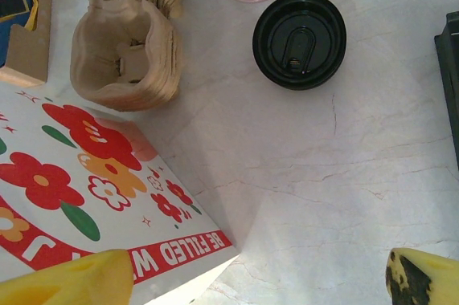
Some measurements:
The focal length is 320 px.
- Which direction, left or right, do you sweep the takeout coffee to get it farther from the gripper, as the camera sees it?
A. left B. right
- B
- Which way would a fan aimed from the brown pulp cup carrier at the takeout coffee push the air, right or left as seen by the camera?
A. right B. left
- A
